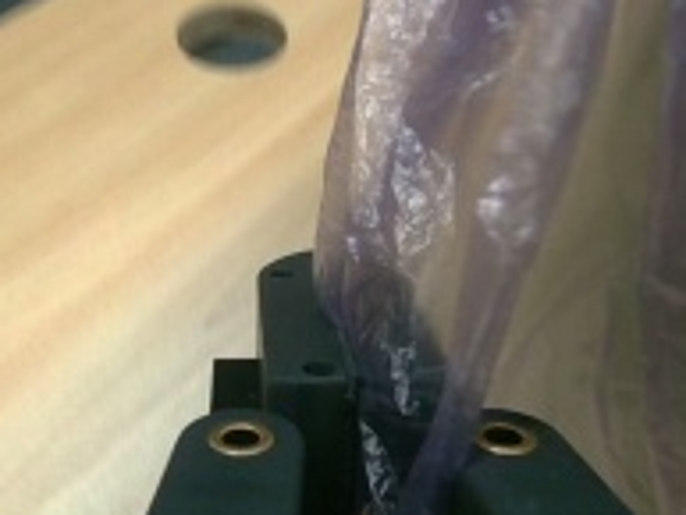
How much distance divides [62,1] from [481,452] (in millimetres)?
337

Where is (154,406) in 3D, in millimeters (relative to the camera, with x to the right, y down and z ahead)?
(-57, 45, 227)

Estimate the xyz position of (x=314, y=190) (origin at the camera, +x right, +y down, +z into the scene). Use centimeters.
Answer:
(-1.1, -2.5, 29.2)

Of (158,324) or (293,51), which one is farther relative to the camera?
(293,51)

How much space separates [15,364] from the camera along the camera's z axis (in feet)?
0.756

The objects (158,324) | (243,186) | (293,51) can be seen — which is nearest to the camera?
(158,324)

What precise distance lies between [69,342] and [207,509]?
0.625 ft

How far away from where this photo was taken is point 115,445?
218 millimetres

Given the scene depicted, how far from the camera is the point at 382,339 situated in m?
0.093

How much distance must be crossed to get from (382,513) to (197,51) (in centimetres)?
29.0

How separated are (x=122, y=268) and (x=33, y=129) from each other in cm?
8.0

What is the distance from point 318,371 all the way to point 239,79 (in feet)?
0.847

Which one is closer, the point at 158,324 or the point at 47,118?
the point at 158,324

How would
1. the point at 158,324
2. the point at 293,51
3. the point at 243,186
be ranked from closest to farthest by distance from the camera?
the point at 158,324
the point at 243,186
the point at 293,51

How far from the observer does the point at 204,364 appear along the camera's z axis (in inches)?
9.40

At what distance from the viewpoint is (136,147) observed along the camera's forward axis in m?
0.295

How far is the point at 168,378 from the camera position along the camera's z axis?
0.767 ft

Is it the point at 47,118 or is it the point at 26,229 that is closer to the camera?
the point at 26,229

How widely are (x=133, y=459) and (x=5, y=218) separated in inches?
4.22

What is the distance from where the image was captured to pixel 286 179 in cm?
29.4

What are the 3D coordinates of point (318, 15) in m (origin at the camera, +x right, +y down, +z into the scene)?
(-0.013, -0.110, 0.362)

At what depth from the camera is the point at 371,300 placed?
96mm

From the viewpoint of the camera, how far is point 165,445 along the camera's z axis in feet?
0.722
